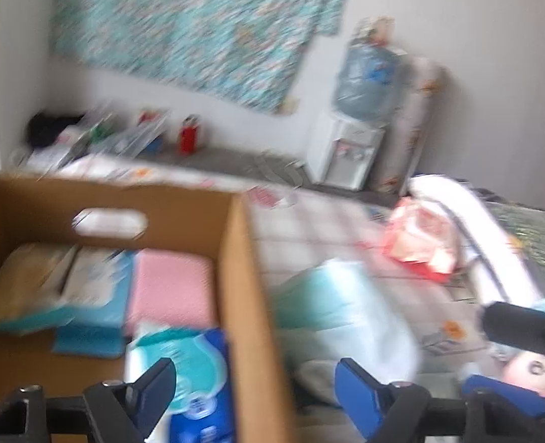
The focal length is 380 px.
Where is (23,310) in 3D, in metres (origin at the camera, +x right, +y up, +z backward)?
(-0.247, -0.079, -0.316)

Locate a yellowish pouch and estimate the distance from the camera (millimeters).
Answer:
[20, 287], 337 millimeters

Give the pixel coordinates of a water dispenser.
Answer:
(348, 156)

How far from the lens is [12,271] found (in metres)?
0.353

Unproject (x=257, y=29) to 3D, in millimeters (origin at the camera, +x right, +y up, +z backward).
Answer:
(-64, 981, -1770)

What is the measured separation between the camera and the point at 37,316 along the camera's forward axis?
1.033 feet

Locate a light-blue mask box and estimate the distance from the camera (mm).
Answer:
(96, 282), 368 mm

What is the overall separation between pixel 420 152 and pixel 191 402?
212.5 cm

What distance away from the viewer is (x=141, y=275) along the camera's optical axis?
0.383m

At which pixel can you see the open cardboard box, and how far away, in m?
(252, 297), 0.280 m

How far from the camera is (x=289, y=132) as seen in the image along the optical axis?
6.858ft

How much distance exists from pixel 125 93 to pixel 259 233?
1595 millimetres

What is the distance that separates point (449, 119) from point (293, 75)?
941 millimetres

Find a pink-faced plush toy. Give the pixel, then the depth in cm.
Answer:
(530, 368), 37.0 cm

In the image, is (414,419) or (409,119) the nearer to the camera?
(414,419)

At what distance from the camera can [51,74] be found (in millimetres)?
1632

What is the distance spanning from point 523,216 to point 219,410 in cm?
75.9

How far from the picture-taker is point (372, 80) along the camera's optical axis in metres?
1.765

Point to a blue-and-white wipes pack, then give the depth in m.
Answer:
[197, 388], 0.265 m

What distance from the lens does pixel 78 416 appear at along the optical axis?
8.0cm

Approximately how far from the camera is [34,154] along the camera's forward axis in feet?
4.977

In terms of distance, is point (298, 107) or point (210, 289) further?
point (298, 107)

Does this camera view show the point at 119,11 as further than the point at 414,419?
Yes
